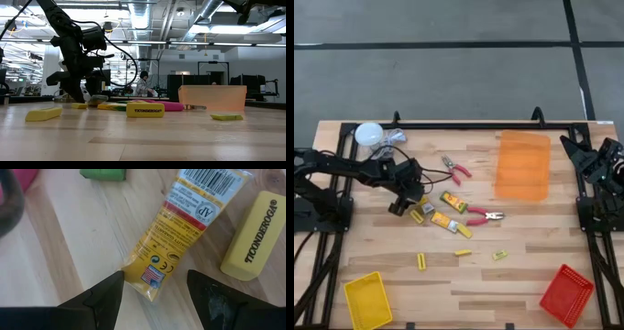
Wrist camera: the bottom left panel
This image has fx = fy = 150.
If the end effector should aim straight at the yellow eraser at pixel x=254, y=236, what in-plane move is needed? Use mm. The offset is 59 mm to the right and 34 mm up.
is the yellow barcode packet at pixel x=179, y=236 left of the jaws no
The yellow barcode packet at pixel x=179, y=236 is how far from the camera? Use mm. The camera is 91 mm from the yellow barcode packet at pixel x=179, y=236.
